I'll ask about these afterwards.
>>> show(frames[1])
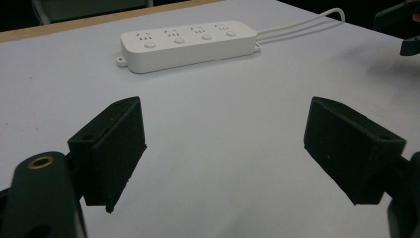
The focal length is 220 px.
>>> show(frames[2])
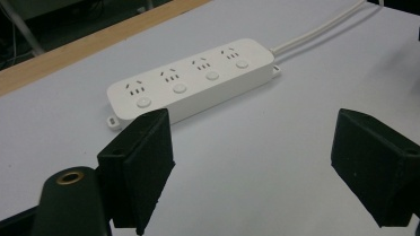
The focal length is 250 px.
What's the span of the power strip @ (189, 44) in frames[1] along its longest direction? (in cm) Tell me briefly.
I'd put the power strip @ (189, 44) in frames[1] at 20.0 centimetres.
